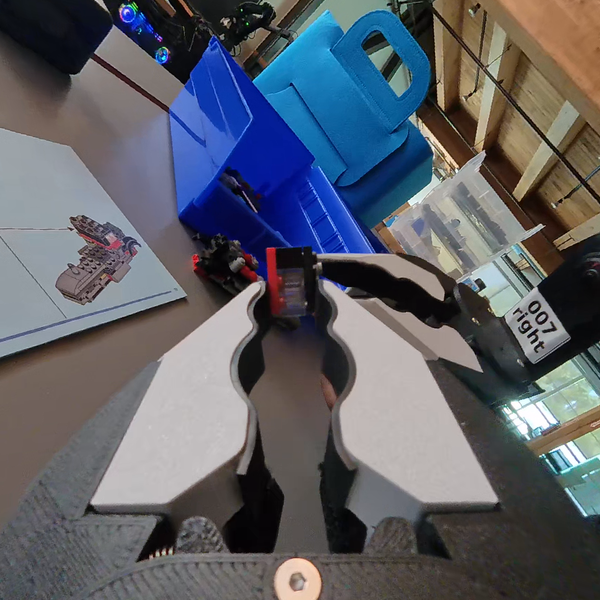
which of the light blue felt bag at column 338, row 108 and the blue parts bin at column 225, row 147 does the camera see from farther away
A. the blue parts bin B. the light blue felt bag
B.
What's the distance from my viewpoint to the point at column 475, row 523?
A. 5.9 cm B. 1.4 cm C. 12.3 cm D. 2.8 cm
A.
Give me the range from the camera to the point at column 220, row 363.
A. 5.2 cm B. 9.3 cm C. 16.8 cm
B.
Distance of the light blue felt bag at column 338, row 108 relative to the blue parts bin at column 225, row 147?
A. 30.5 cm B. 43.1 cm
B.
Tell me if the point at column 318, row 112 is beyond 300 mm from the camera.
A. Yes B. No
A.
